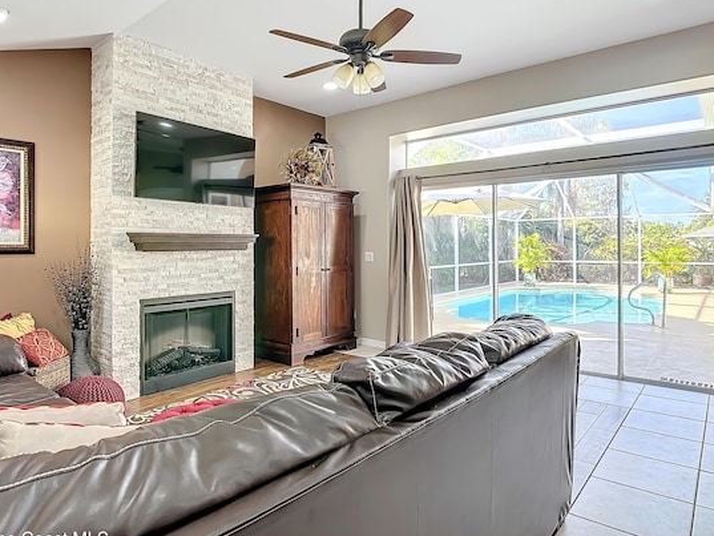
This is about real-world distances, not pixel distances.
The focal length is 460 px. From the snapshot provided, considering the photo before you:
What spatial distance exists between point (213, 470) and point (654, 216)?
4757 mm

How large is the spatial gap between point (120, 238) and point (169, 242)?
39 cm

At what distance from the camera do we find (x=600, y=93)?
4.29 m

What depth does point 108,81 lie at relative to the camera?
3658 mm

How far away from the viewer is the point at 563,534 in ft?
7.16

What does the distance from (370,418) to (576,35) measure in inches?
162

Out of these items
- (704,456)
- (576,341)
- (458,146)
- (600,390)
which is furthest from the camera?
(458,146)

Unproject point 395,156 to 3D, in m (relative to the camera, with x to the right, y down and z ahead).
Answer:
(0.48, -1.43, 5.82)

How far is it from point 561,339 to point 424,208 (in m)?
3.85

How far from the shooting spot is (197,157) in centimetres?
416

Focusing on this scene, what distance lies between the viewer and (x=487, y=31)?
12.5 ft

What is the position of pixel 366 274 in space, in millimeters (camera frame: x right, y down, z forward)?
(112, 80, 6030)

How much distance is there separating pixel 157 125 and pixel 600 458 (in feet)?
13.4

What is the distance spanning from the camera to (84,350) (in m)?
3.71

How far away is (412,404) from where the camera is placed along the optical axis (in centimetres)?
116

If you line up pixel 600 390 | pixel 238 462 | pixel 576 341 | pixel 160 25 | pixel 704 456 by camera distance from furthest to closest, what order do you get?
pixel 600 390
pixel 160 25
pixel 704 456
pixel 576 341
pixel 238 462

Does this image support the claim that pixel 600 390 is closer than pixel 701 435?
No

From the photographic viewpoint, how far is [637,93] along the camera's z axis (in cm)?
425

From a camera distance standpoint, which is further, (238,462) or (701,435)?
(701,435)

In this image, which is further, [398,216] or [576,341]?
[398,216]

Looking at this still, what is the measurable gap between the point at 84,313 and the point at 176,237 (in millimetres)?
972

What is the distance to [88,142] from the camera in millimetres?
3909

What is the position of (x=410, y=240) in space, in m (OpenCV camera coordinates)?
(0.63, -0.34, 5.52)
